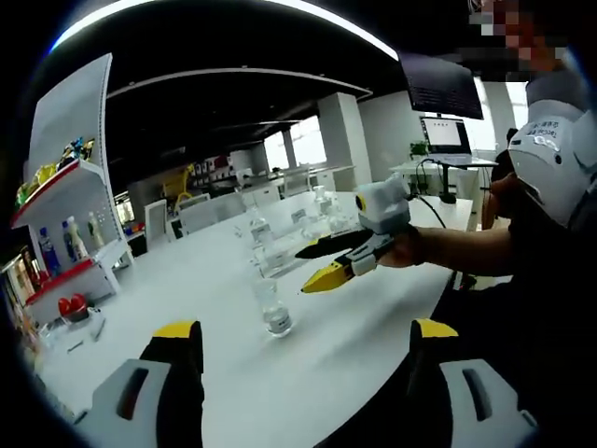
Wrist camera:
Judging from the image, how far is the laptop @ (447, 138) from the dark wall monitor @ (440, 86)?
1) 15 cm 2) 10 cm 3) 31 cm 4) 21 cm
-> 3) 31 cm
What depth does the camera see the laptop @ (447, 138) at?
1) 82 cm 2) 175 cm 3) 374 cm
-> 1) 82 cm
Depth check: which is nearer the camera, the dark wall monitor @ (440, 86) or the spot at pixel (179, 306)?
1) the dark wall monitor @ (440, 86) 2) the spot at pixel (179, 306)
-> 2) the spot at pixel (179, 306)
Depth to the spot at pixel (367, 322), please.
1) 27 cm 2) 52 cm 3) 189 cm 4) 99 cm
-> 1) 27 cm
